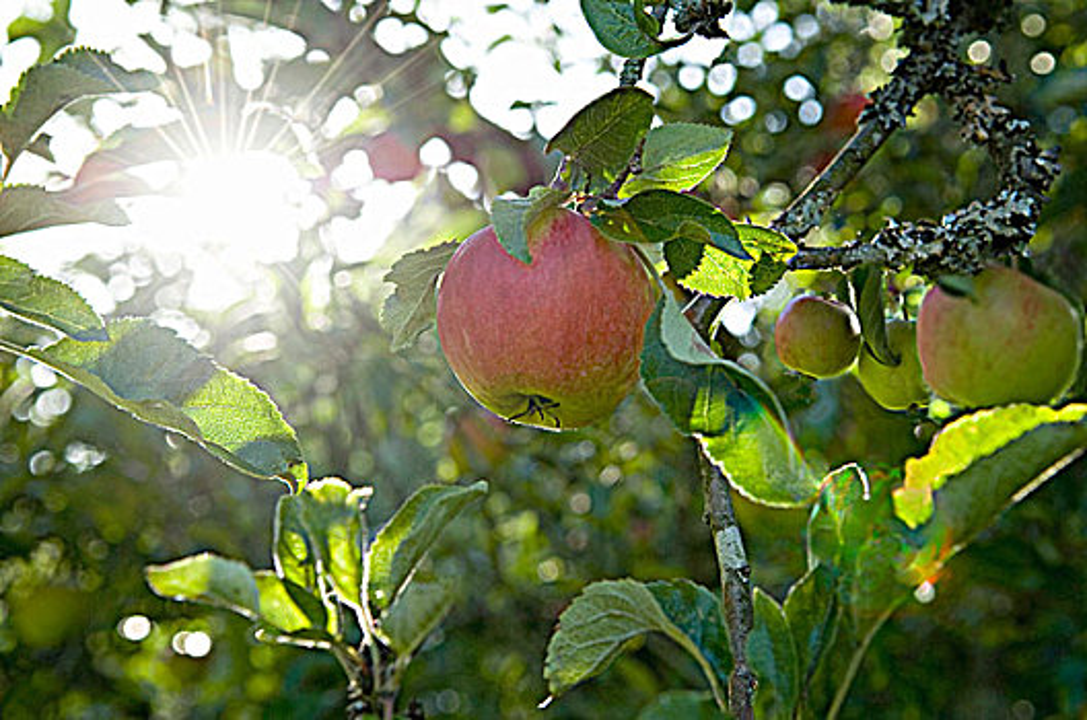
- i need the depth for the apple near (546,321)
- Approximately 518 millimetres
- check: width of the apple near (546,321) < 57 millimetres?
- No
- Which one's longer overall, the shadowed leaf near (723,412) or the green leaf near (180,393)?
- The green leaf
